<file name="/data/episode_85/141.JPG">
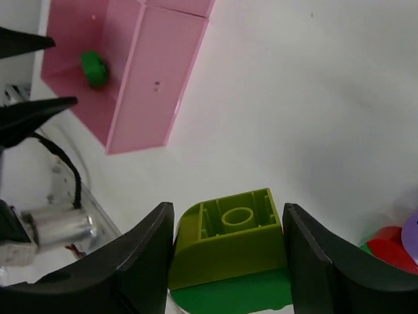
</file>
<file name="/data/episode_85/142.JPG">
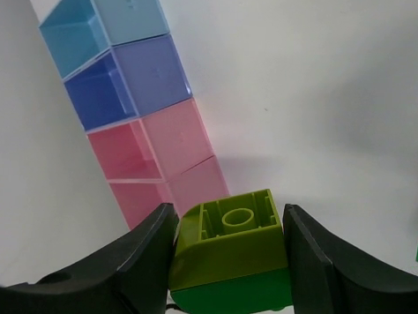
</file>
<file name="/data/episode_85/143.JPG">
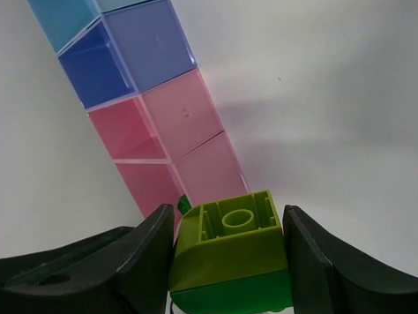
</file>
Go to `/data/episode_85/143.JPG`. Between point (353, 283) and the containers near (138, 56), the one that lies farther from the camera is the containers near (138, 56).
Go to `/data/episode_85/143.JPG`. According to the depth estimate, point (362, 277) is 6.4 cm from the camera.
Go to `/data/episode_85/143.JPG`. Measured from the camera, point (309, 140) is 30.2 cm away.
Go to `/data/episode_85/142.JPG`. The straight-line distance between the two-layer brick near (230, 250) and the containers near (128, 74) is 27.4 cm.
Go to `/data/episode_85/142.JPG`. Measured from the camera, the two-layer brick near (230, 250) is 12.6 cm away.
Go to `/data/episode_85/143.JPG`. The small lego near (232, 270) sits 12.7 cm from the camera.
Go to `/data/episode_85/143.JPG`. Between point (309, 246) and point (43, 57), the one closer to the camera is point (309, 246).
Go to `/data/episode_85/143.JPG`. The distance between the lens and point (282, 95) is 29.9 cm.
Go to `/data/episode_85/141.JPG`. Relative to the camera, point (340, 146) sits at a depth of 25.9 cm.
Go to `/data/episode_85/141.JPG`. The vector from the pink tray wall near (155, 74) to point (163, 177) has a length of 12.9 cm.
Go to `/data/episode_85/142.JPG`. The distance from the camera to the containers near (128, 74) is 35.8 cm.
